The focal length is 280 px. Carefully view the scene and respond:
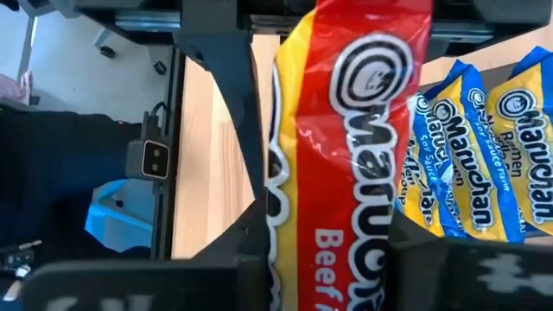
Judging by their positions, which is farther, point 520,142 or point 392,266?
point 520,142

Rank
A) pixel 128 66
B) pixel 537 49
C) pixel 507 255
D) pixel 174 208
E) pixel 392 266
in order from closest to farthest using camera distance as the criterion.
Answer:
pixel 507 255, pixel 392 266, pixel 537 49, pixel 174 208, pixel 128 66

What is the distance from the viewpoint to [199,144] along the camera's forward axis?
37.1 cm

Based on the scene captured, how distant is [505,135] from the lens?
0.208m

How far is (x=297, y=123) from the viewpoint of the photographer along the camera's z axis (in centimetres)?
6.0

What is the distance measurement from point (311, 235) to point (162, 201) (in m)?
0.340

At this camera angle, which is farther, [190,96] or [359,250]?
[190,96]

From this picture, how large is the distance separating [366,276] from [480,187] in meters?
0.176

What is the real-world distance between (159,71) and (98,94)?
374mm

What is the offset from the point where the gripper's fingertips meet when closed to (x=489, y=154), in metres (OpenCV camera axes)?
(0.134, -0.019, 0.079)

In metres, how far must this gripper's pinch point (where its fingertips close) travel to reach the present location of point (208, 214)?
0.262

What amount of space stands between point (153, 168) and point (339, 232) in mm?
317

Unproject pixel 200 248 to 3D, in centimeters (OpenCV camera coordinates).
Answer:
(-9.2, 11.3, 34.2)

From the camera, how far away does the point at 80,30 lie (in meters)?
1.599

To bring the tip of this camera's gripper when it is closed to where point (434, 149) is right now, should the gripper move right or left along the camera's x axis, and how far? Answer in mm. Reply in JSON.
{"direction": "right", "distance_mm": 94}

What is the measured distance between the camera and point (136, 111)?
1391 millimetres

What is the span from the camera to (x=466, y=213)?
0.652 ft

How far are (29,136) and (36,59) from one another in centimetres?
140.6

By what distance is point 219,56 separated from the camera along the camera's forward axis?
0.104 metres

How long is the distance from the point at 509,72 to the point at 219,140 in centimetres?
29.9

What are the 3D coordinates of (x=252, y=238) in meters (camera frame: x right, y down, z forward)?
(-0.005, 0.020, 0.066)

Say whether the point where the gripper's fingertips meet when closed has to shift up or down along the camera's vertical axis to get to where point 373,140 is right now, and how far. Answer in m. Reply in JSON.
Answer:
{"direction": "up", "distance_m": 0.022}

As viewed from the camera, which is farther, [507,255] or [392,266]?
[392,266]

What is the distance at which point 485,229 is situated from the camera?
0.615ft

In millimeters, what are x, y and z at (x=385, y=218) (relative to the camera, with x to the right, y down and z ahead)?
(24, 14, 61)

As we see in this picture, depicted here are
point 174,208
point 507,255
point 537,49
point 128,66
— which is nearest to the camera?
point 507,255

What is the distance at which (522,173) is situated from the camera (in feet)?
0.657
